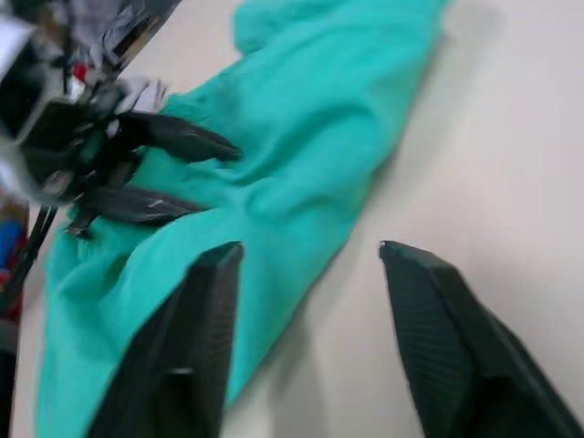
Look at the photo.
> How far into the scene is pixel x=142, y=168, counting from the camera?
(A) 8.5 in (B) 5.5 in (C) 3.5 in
(A)
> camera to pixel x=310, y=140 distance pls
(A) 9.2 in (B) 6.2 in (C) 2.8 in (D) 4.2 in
(B)
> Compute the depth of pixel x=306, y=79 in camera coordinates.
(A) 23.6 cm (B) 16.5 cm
(B)
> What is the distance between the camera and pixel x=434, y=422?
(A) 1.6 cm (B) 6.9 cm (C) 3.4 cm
(B)
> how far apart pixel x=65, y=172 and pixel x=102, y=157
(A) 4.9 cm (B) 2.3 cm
(B)
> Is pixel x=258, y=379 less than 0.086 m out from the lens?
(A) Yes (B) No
(B)
